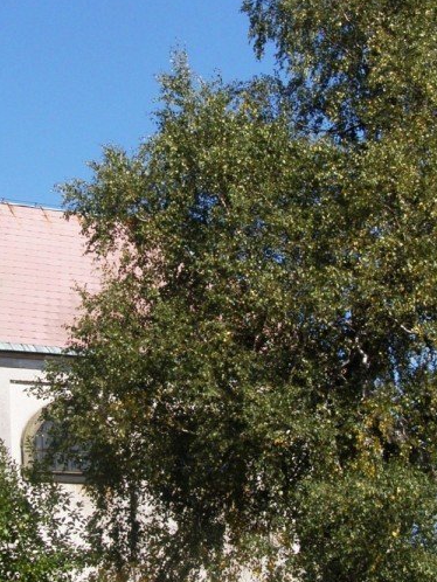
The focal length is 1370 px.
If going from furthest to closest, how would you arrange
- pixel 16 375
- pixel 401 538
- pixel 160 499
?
1. pixel 16 375
2. pixel 160 499
3. pixel 401 538

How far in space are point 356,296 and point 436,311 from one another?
1.07 m

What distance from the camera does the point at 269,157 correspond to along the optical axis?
59.8 feet

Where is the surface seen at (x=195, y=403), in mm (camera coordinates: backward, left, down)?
(-17534, 293, 1423)

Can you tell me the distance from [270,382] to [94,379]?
9.03 ft

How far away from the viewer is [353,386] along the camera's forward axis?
17790 mm

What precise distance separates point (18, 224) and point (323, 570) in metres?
16.9

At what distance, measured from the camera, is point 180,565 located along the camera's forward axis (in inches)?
767

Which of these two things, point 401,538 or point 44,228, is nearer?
point 401,538

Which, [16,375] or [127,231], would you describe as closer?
[127,231]

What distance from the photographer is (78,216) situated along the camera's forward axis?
1996cm

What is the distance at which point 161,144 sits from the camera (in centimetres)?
1896

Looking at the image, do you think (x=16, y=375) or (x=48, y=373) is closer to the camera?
(x=48, y=373)

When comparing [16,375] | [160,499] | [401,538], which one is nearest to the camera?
[401,538]

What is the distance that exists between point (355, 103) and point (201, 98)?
2.18 metres

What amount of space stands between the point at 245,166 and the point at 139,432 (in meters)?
3.81

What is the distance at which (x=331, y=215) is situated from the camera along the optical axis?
689 inches

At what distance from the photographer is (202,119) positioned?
62.2 feet

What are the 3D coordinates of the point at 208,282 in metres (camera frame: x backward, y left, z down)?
(-17.85, 0.13, -0.12)

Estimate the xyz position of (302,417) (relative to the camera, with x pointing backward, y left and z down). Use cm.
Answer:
(-1674, -100, 152)

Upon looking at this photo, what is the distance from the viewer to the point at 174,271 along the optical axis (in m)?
18.8

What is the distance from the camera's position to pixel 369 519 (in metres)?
15.9

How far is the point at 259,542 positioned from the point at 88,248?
557 centimetres
